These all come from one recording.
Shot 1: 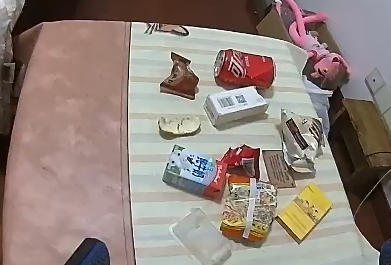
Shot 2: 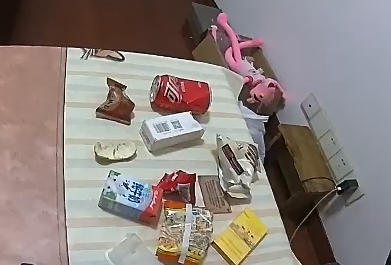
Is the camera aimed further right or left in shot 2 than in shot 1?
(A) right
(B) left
A
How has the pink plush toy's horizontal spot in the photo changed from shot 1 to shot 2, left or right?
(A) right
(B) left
B
